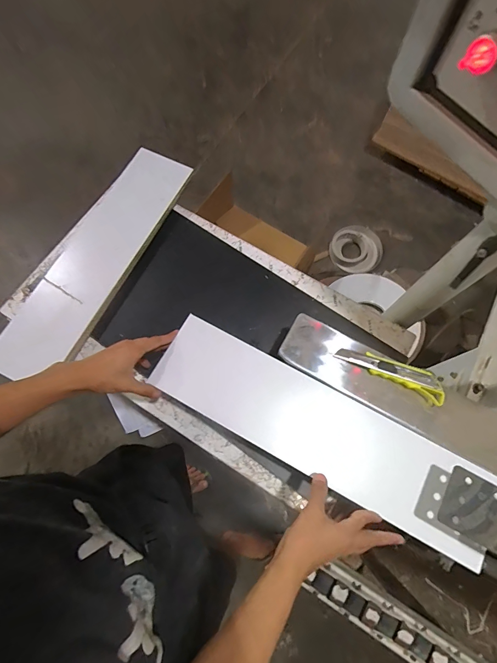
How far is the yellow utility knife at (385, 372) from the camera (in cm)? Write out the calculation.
Opposite edges: (340, 348), (444, 400)
Actual size across the view ≈ 19.0 cm
Size in pixels = √((444 − 340)² + (400 − 348)²) = 116 px
Focal length ≈ 340 px
Distance from the camera = focal length × actual size ÷ size in pixels = 340 × 19.0 ÷ 116 = 55.7 cm
